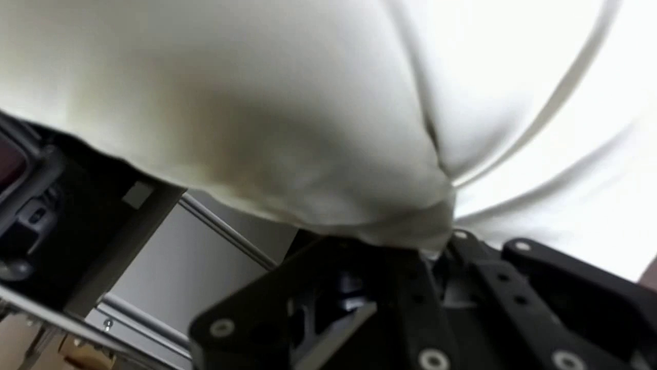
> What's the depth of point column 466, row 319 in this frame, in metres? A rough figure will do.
0.09
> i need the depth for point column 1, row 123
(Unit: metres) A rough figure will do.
0.93
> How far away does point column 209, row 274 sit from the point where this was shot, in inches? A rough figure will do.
44
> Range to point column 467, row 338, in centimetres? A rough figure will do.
9
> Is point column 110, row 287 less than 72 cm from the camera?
no
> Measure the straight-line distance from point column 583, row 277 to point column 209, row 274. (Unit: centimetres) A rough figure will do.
113
